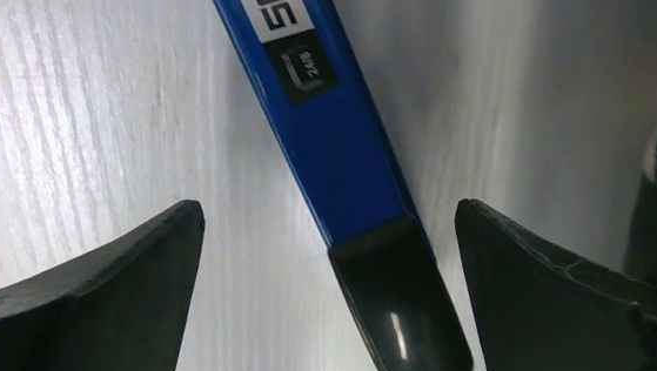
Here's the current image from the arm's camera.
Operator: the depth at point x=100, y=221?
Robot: roughly 18.0cm
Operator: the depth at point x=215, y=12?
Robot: roughly 15.2cm
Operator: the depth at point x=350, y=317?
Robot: roughly 21.6cm
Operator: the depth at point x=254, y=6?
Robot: roughly 12.6cm
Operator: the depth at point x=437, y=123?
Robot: roughly 18.0cm
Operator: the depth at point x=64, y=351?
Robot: roughly 7.4cm
